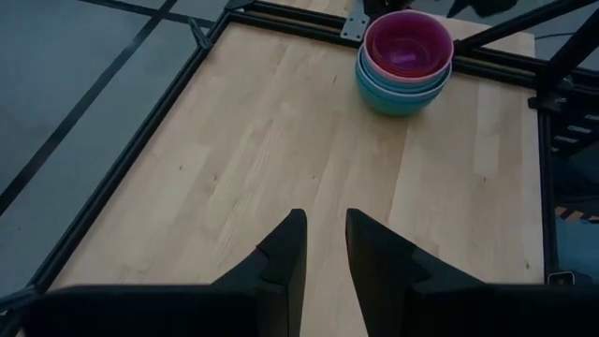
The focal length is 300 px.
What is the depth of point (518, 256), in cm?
48.3
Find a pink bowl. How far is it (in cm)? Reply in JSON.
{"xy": [408, 42], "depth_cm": 57.2}
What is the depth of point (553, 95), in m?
0.62
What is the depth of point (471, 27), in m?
0.73
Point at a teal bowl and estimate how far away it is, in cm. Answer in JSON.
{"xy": [400, 87], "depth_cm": 52.7}
